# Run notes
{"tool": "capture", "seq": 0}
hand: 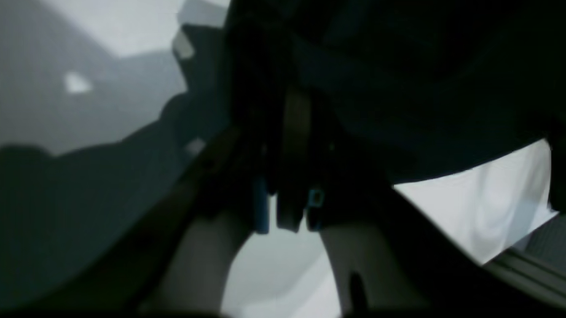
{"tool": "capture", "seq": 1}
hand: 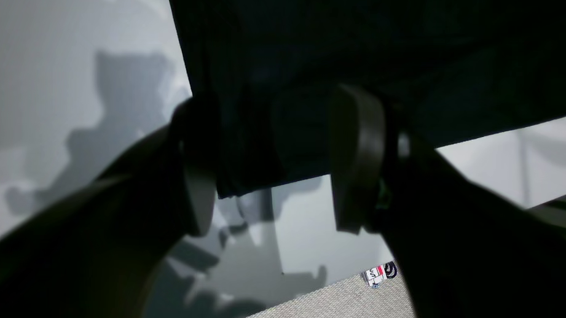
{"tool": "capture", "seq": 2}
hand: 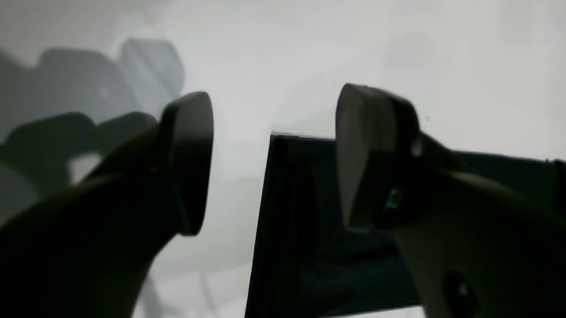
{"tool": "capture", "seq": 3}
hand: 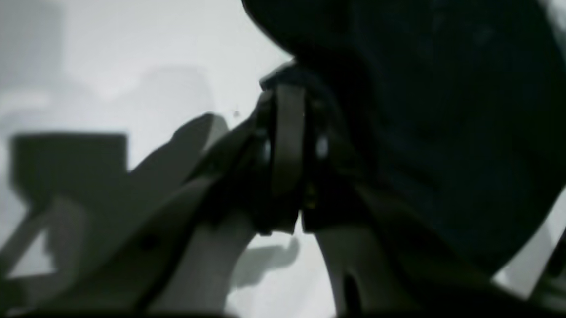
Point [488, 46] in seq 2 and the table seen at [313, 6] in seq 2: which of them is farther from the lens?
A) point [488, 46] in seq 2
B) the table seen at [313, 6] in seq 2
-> A) point [488, 46] in seq 2
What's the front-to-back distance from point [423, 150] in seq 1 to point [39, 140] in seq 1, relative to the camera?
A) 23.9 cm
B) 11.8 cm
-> B) 11.8 cm
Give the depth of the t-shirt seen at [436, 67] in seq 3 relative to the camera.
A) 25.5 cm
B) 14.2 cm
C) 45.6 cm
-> A) 25.5 cm
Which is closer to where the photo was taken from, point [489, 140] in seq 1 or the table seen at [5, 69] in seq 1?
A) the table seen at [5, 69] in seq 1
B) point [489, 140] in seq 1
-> A) the table seen at [5, 69] in seq 1
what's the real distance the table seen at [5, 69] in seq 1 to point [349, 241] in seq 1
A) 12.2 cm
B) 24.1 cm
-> B) 24.1 cm
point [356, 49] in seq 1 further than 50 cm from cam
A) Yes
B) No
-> B) No
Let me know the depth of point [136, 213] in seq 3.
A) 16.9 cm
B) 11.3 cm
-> A) 16.9 cm
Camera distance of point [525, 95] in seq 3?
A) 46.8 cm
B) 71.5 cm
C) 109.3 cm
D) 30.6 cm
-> D) 30.6 cm
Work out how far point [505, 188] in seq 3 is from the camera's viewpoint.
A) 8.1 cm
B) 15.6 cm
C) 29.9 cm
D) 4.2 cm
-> C) 29.9 cm
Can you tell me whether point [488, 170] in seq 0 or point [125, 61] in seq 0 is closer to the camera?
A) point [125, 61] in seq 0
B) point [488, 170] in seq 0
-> A) point [125, 61] in seq 0
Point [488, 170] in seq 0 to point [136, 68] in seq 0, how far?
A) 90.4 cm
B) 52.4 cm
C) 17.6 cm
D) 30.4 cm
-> D) 30.4 cm
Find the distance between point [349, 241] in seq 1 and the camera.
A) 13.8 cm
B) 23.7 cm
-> B) 23.7 cm
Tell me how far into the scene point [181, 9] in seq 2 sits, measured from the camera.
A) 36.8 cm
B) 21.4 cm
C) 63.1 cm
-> B) 21.4 cm
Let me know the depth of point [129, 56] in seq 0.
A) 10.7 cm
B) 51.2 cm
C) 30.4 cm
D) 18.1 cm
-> A) 10.7 cm
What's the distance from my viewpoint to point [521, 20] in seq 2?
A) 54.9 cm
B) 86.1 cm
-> A) 54.9 cm
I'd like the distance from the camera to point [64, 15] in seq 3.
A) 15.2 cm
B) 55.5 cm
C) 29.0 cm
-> A) 15.2 cm
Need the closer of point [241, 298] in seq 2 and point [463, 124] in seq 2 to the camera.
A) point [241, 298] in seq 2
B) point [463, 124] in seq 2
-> A) point [241, 298] in seq 2
